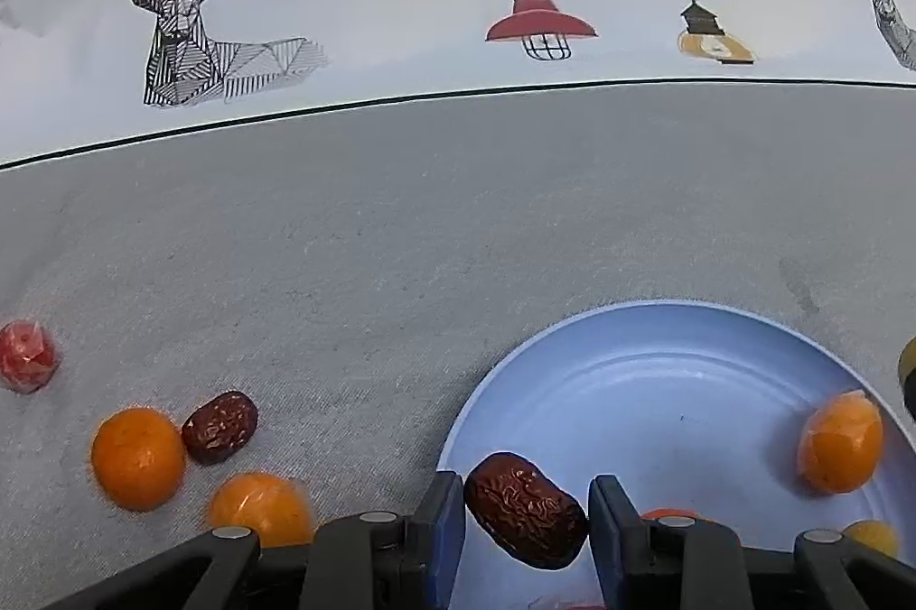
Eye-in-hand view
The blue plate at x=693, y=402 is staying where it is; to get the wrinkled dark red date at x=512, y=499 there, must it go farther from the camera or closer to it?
farther
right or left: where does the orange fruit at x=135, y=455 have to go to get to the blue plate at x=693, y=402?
right
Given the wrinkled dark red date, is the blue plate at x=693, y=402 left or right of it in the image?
right
